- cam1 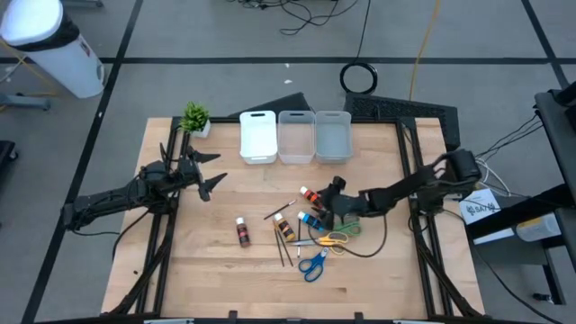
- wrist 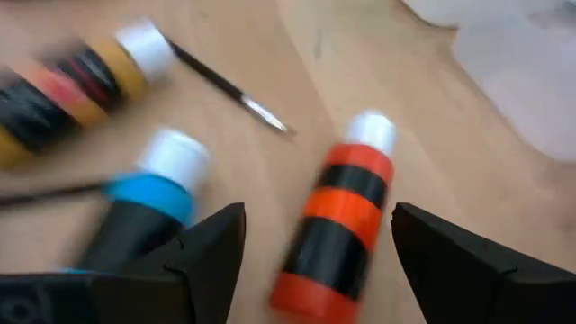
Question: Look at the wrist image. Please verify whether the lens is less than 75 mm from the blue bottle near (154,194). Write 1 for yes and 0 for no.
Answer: 0

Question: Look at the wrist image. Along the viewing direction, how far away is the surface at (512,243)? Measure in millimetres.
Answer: Estimated at 145 mm.

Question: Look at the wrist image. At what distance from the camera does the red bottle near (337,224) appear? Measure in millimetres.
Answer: I'd estimate 111 mm.

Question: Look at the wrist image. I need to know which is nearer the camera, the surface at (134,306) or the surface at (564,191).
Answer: Looks like the surface at (134,306).

